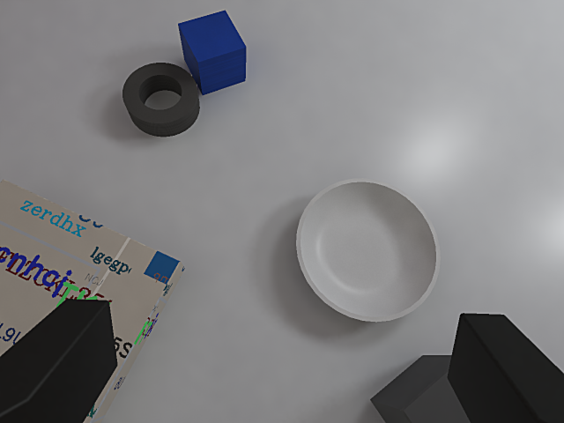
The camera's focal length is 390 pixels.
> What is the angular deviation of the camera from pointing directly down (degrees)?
21°
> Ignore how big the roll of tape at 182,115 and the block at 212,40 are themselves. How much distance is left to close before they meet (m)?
0.004 metres
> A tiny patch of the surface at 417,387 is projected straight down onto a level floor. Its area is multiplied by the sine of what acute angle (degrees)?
0°
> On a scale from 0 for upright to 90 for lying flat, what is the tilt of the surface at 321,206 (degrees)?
42°
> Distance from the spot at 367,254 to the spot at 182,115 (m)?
0.171 metres
